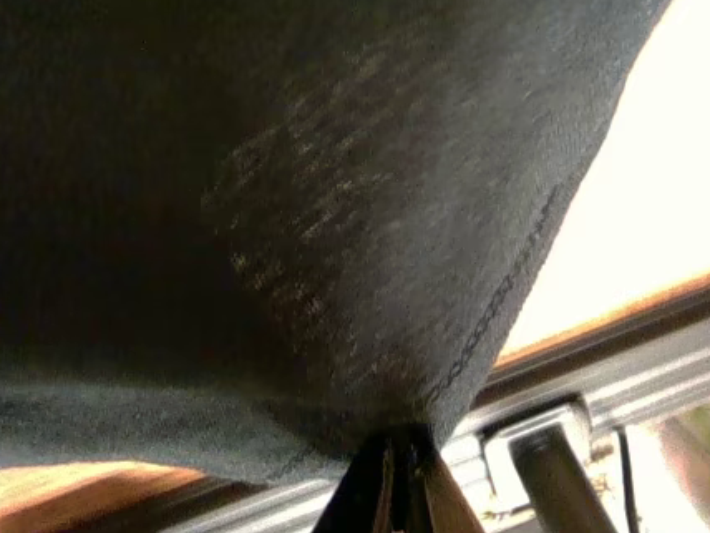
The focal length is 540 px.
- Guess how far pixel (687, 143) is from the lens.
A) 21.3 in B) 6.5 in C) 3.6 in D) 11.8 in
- B
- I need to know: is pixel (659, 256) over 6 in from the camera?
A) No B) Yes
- B
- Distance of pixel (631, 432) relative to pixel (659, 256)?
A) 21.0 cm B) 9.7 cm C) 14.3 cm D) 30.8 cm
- B
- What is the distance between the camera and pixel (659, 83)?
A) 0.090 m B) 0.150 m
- B
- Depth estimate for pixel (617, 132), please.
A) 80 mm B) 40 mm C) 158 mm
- C
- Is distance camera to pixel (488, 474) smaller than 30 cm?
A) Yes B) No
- A
